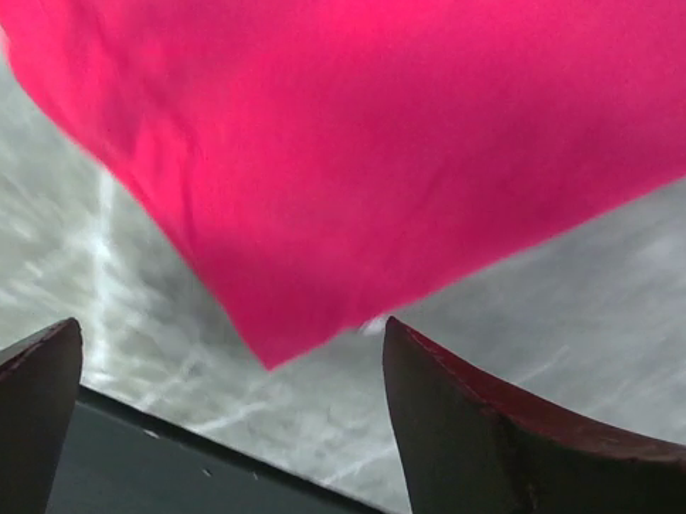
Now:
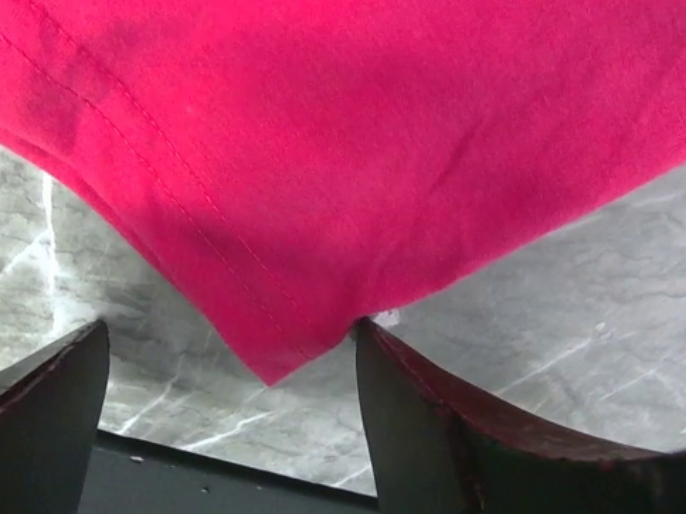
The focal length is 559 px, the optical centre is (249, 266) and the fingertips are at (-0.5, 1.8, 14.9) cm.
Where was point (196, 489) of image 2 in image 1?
[200, 471]
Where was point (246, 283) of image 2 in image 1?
[256, 282]
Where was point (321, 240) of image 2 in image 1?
[319, 249]
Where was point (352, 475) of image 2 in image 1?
[339, 473]
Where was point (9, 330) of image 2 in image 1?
[59, 302]
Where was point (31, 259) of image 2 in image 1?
[88, 246]
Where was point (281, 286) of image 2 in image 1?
[284, 287]
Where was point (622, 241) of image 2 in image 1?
[574, 275]
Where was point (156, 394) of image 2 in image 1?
[174, 374]
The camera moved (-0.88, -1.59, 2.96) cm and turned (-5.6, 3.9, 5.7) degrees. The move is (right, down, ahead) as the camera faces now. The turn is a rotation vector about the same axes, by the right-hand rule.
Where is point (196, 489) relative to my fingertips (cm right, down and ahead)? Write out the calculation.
Match in image 1: (200, 471)
Lens distortion: small
Corrected for the turn = (200, 471) rotated by (5.6, -3.9, -5.7) degrees = (181, 418)
Disparity in y = 418 - 489 = -71 px
Pixels from centre = 418 - 266 = 152 px
Depth = (focal length × move down - pixels from centre × move ahead) / disparity = (559 × (-1.59) - 152 × 2.96) / (-71) = (-888.81 - 449.92) / (-71) = -1338.73 / (-71) = 18.9 cm
Right of the camera = (x - centre x) × depth / focal length = (196 - 249) × 18.9 / 559 = -1.8 cm
Down from the camera = (y - centre y) × depth / focal length = (489 - 266) × 18.9 / 559 = 7.5 cm
Offset = (right, down, depth) - fingertips = (-1.8, 7.5, 18.9) - (-0.5, 1.8, 14.9) = (-1.3, 5.7, 4.0) cm
Between the fingers? no
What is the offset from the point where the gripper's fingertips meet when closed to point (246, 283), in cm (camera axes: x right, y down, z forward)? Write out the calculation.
Match in image 1: (256, 282)
Lens distortion: small
Corrected for the turn = (256, 282) rotated by (5.6, -3.9, -5.7) degrees = (217, 228)
Disparity in y = 228 - 283 = -55 px
Pixels from centre = 228 - 266 = -38 px
Depth = (focal length × move down - pixels from centre × move ahead) / disparity = (559 × (-1.59) - (-38) × 2.96) / (-55) = (-888.81 - (-112.48)) / (-55) = -776.33 / (-55) = 14.1 cm
Right of the camera = (x - centre x) × depth / focal length = (246 - 249) × 14.1 / 559 = -0.1 cm
Down from the camera = (y - centre y) × depth / focal length = (283 - 266) × 14.1 / 559 = 0.4 cm
Offset = (right, down, depth) - fingertips = (-0.1, 0.4, 14.1) - (-0.5, 1.8, 14.9) = (0.4, -1.4, -0.8) cm
Between the fingers? maybe
